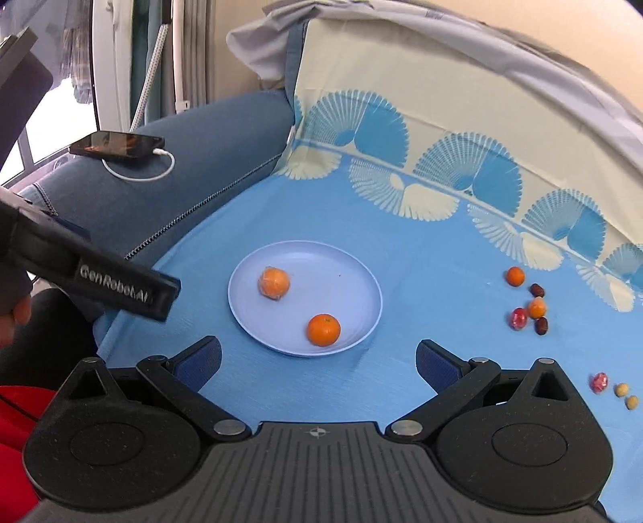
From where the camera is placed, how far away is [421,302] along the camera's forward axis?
425 millimetres

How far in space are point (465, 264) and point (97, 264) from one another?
541 mm

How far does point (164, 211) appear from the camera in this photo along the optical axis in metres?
0.40

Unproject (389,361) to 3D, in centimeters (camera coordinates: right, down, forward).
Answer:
(8.3, 10.9, 34.4)

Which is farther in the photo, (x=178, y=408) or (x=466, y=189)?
(x=466, y=189)

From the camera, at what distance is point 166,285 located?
0.411ft

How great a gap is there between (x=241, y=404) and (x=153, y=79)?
33.94 inches

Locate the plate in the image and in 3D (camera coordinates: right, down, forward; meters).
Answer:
(358,282), at (0.054, 0.017, 0.428)

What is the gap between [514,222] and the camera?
0.63m

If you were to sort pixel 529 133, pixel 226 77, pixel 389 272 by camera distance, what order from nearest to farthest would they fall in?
pixel 389 272
pixel 529 133
pixel 226 77

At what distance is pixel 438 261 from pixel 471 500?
1.657ft

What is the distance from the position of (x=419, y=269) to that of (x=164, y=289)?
42.7 cm

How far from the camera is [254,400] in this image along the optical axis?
292 mm

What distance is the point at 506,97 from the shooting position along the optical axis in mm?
505

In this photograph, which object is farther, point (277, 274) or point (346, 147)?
point (346, 147)

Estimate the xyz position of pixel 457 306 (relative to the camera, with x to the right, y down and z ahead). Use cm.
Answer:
(21.0, 5.6, 42.5)

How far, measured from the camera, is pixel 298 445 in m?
0.05

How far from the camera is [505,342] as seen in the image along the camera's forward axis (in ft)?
1.24
